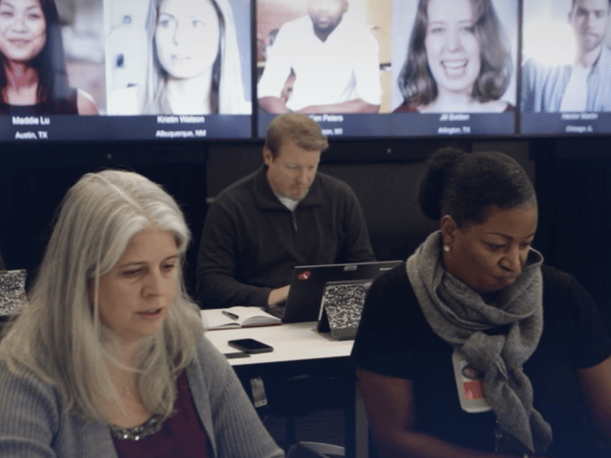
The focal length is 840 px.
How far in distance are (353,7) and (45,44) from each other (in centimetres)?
151

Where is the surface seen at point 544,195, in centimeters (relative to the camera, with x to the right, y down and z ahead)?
(140, -20, 491)

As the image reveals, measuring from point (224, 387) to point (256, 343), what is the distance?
1.01 metres

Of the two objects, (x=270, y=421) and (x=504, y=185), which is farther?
(x=270, y=421)

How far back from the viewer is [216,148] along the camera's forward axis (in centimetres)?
439

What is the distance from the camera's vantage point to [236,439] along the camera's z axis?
1.54 m

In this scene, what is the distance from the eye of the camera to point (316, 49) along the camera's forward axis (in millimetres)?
4264

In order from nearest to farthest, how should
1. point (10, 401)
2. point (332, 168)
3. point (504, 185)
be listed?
point (10, 401)
point (504, 185)
point (332, 168)

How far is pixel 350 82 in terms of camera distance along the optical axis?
4.33 meters

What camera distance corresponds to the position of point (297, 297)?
281cm

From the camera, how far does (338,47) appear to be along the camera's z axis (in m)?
4.28

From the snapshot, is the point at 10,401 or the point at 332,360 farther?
the point at 332,360

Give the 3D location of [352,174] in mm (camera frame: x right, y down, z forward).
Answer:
(258, -298, 4613)

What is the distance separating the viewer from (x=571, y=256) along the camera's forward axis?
4995 mm

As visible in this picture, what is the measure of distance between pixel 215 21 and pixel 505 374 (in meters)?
2.80

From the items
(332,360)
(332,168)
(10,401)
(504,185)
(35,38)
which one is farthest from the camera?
(332,168)

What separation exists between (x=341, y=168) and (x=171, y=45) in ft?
3.72

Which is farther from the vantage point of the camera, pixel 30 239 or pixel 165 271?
pixel 30 239

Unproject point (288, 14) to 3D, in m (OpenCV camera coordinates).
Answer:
(-0.08, -1.07, 4.22)

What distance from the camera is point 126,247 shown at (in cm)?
136

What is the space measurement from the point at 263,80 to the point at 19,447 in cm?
313

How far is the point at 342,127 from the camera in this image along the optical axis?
435cm

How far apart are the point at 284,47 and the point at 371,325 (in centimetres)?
265
